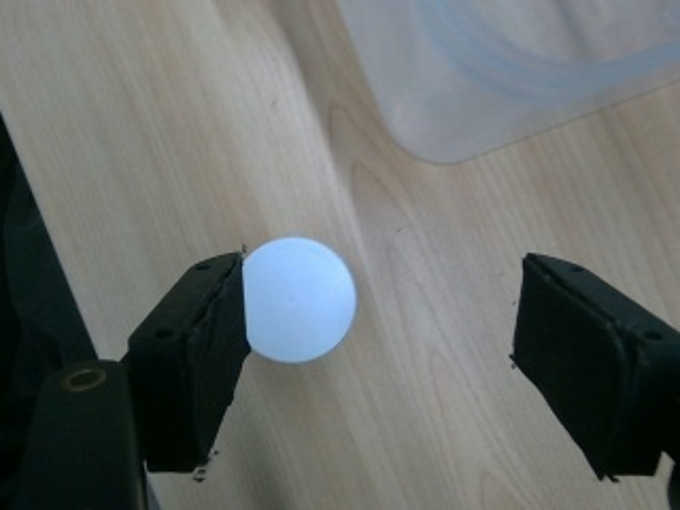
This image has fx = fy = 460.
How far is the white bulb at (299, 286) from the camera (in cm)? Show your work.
Real size ~ 4.0 cm
Opposite edges: (299, 236), (299, 362)
Size in the image = 362 - 236 = 126 px
Depth = focal length * real size / size in the image = 460 * 4.0 / 126 = 14.6 cm
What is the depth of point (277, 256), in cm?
14.8
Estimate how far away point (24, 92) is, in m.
0.196
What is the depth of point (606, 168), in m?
0.209
